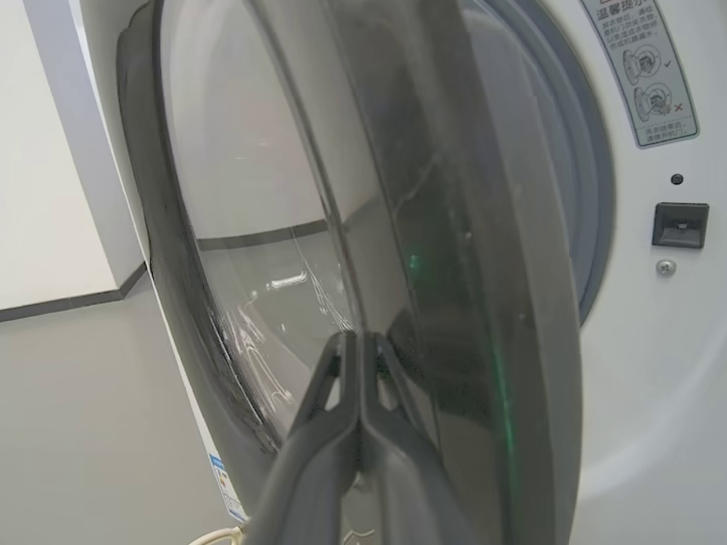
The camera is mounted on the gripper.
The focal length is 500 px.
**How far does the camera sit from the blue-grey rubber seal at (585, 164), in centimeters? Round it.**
23

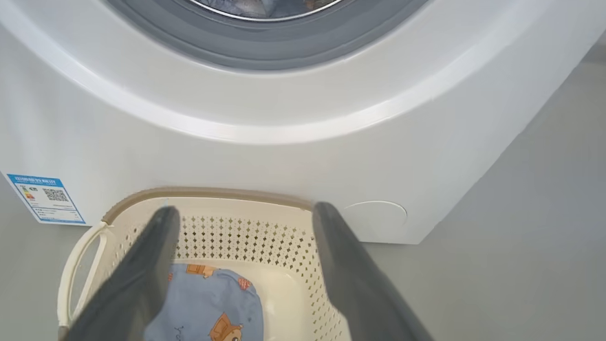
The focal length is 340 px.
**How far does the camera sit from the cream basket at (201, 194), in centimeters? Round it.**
38

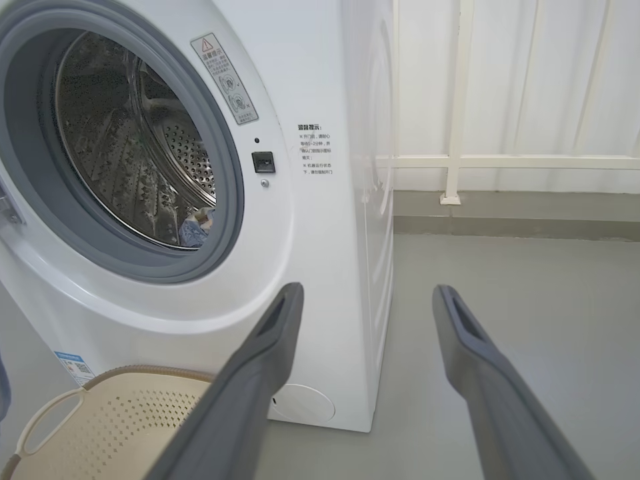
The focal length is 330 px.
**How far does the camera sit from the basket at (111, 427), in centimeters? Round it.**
54

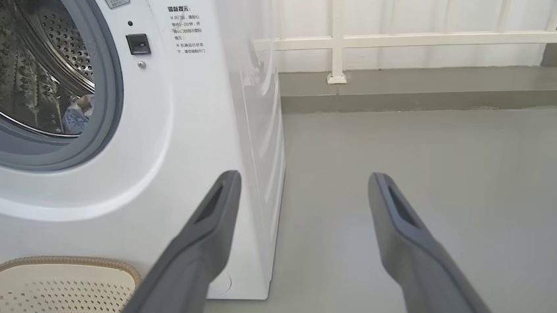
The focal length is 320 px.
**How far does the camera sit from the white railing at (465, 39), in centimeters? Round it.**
97

